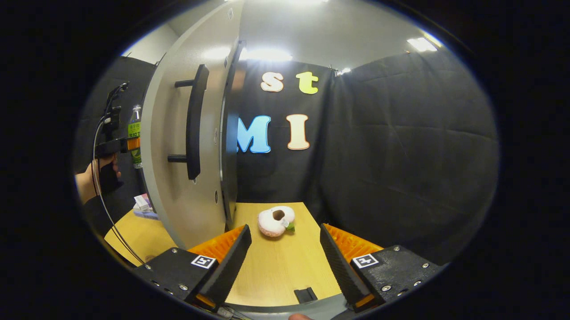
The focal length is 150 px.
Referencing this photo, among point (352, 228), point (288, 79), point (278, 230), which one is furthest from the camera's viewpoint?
point (288, 79)

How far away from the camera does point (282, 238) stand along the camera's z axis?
508mm

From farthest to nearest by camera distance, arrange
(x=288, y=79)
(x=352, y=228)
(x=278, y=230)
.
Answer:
(x=288, y=79), (x=352, y=228), (x=278, y=230)

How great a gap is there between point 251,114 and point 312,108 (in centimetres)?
43.4

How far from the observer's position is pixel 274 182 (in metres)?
0.874

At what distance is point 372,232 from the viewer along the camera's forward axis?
0.566 m

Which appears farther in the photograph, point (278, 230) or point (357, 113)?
point (357, 113)

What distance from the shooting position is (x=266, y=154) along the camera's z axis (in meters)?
0.866

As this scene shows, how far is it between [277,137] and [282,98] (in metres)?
0.340

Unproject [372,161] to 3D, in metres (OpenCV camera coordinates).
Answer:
(0.456, -0.010, 0.643)

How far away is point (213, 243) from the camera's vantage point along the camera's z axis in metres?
0.092

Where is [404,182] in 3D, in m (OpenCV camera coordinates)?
(0.530, 0.098, 0.467)

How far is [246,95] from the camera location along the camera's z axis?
0.857 metres

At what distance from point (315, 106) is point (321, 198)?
0.758 metres

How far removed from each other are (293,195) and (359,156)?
1.604 ft

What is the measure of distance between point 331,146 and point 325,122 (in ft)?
0.690

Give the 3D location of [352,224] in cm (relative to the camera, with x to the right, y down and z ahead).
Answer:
(38.7, 40.4, 69.4)

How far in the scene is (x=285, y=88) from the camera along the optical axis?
916 millimetres

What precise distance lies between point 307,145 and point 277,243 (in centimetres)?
68.8

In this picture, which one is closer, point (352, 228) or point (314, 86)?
point (352, 228)

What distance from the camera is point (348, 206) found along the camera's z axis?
0.742 metres

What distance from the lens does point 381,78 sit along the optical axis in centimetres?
56.2
